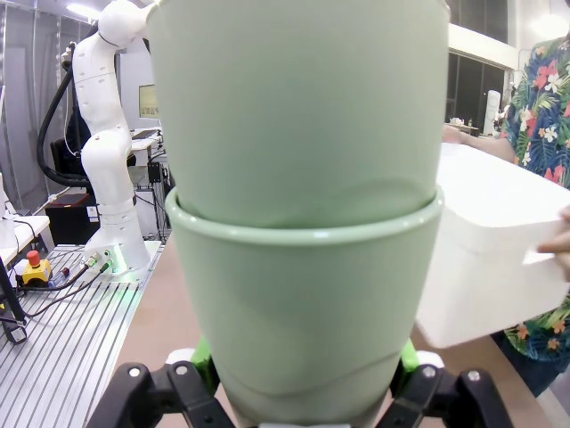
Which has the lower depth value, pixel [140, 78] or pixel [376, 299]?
Pixel [376, 299]
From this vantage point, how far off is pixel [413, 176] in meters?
0.060 metres
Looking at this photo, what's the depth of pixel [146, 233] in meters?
2.524 metres
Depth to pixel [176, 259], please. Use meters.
0.666 metres
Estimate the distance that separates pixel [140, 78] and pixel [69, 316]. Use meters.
4.833 metres
